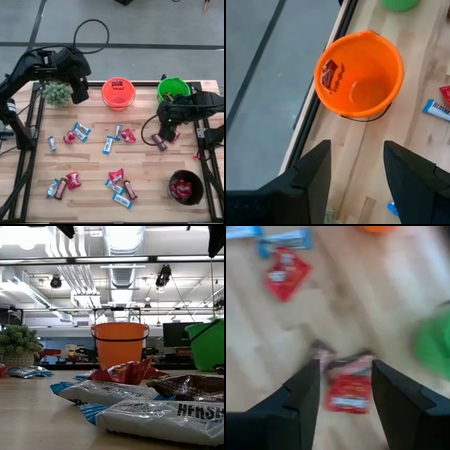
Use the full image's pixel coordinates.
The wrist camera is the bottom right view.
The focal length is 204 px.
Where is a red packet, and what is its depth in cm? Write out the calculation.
Location: (347, 391)
Opposite edges: (347, 411), (351, 376)
Size in pixels = √((351 − 347)² + (411 − 376)²) = 35 px
Physical size ≈ 6.4 cm
Distance from the camera = focal length × physical size / size in pixels = 204 × 6.4 / 35 = 37.3 cm
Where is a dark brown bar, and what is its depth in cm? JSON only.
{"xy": [322, 350], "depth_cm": 33.5}
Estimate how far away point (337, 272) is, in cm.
36.2
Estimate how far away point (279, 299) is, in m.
0.345
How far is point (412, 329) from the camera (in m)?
0.382
